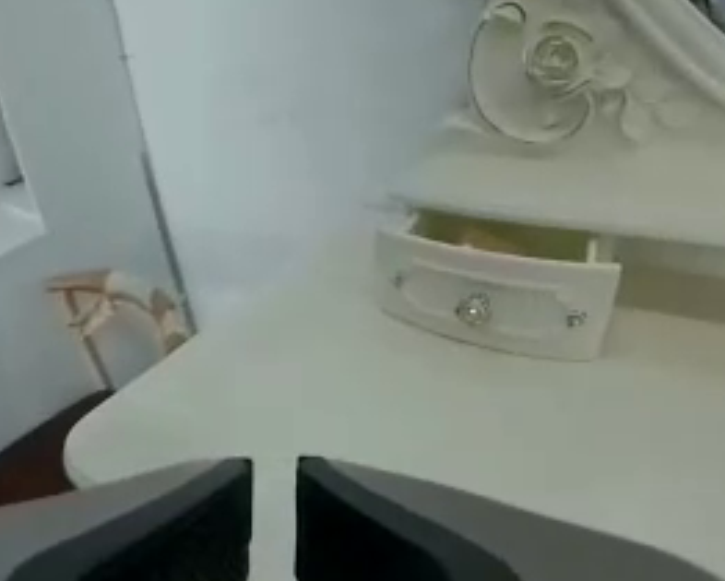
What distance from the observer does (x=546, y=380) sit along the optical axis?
0.310 metres

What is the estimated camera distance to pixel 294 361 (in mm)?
333

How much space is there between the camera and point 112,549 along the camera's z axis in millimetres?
61

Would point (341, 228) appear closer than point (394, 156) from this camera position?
No

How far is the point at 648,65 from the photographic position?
0.334m

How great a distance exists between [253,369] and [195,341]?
6.8 cm

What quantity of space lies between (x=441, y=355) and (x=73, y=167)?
73.9 cm

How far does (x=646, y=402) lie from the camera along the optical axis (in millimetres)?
284

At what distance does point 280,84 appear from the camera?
57.6 centimetres

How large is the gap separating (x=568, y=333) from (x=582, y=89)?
0.236m

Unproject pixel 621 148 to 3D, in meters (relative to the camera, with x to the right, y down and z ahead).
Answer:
(0.262, -0.136, 0.385)

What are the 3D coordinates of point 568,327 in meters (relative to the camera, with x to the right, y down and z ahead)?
(0.156, 0.029, 0.310)

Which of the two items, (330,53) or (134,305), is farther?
(134,305)

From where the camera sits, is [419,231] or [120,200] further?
[120,200]

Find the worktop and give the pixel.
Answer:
[723, 455]

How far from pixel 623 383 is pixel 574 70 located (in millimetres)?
281

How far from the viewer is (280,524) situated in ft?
0.723

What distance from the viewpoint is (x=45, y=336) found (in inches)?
26.43
